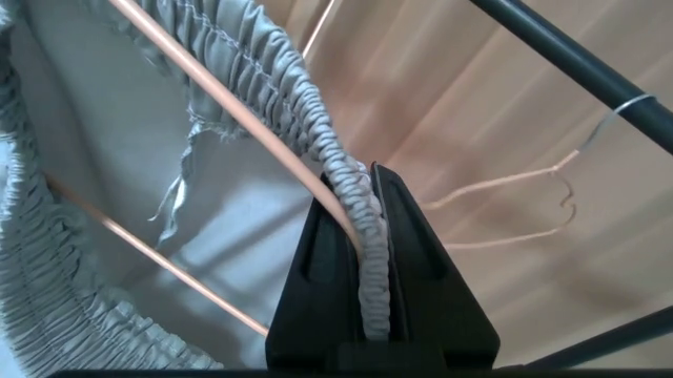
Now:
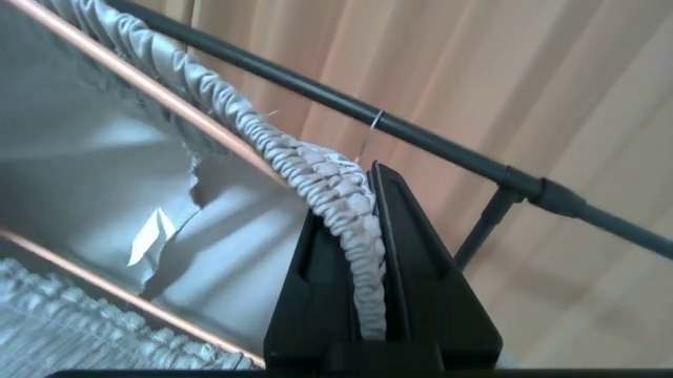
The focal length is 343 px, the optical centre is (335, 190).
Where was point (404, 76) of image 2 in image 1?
[626, 56]
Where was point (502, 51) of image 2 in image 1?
out of view
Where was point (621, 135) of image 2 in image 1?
out of view
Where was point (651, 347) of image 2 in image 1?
out of view
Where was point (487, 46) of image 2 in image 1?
out of view
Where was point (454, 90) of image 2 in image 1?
out of view
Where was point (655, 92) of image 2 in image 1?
out of view
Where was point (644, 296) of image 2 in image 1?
out of view
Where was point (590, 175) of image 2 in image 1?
out of view
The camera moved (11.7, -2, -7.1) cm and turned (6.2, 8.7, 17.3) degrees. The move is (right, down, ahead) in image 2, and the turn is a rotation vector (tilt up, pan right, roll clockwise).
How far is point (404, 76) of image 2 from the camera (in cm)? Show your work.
Same point in image 1: (626, 56)
Lens distortion: small
With the camera's turn undone = (626, 56) rotated by (-6.2, -8.7, -17.3) degrees = (498, 46)
Parallax in x = 498 − 404 = 94 px
Pixels from centre = 498 − 335 = 163 px
Depth = (focal length × move right − pixels from centre × move ahead) ÷ parallax = (343 × 11.7 − 163 × (-7.1)) ÷ 94 = (4013.1 − (-1157.3)) ÷ 94 = 5170.4 ÷ 94 = 55.0 cm
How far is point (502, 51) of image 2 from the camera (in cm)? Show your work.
Same point in image 1: out of view, so can't triangulate
Estimated depth ≈ 50.0 cm
